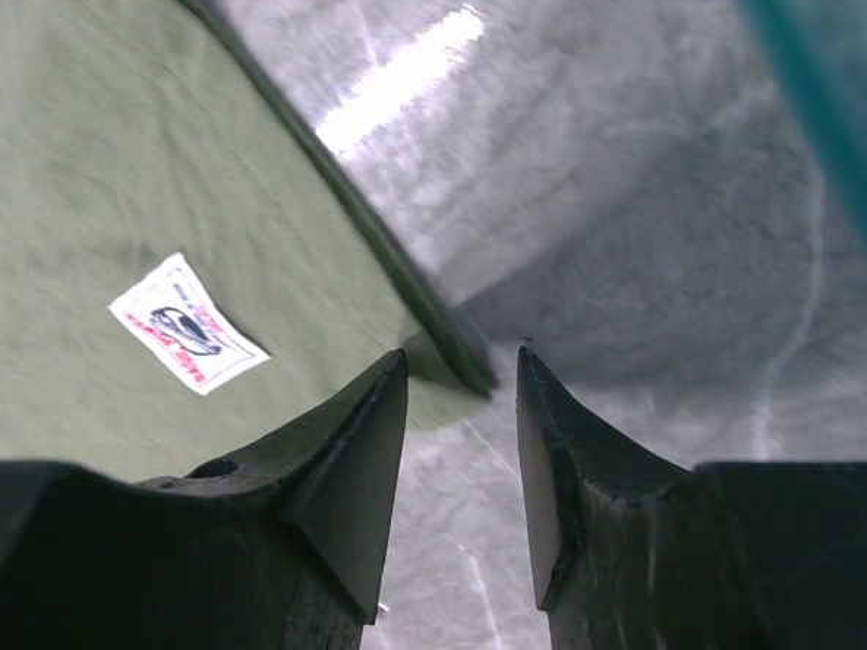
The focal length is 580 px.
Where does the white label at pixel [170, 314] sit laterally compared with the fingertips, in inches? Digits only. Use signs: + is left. +3.6
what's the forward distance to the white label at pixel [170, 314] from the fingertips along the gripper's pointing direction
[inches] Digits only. 1.1
